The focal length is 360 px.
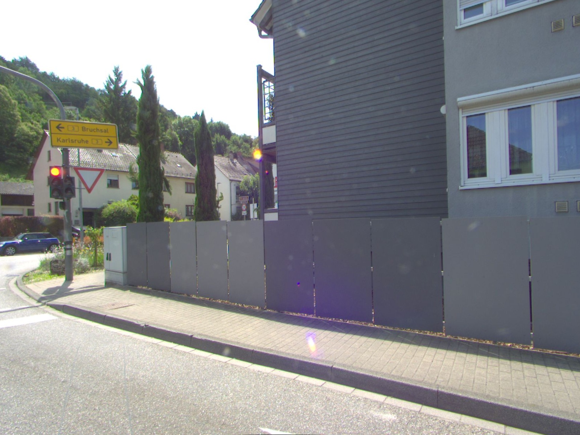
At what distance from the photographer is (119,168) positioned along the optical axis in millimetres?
37259

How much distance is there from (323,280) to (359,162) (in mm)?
3923

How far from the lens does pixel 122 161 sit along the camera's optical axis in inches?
1539

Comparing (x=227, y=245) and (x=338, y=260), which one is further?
(x=227, y=245)

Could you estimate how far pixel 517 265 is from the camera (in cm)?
411

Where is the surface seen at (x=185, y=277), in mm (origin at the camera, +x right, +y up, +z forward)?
(-2102, -1151, 7066)

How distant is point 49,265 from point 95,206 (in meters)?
25.1

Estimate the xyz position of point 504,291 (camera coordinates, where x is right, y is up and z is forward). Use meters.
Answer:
(2.46, -0.82, 4.15)

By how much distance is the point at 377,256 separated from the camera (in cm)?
492

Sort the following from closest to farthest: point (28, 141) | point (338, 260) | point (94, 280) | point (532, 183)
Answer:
point (338, 260)
point (532, 183)
point (94, 280)
point (28, 141)

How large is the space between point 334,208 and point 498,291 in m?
4.86

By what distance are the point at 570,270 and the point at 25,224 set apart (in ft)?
103

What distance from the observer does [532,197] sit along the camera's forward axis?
5.65m

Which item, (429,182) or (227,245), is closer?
(227,245)

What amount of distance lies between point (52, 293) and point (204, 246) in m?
4.05

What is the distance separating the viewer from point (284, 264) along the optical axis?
5674mm

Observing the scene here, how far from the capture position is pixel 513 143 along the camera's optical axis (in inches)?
239

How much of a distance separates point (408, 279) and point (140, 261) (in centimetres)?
599

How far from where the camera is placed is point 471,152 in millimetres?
6439

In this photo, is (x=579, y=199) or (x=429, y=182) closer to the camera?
(x=579, y=199)

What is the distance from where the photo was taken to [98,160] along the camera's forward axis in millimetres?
36595

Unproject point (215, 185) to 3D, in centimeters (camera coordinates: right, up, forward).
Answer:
(-256, 107, 1206)

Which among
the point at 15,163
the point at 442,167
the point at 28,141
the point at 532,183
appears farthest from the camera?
the point at 28,141
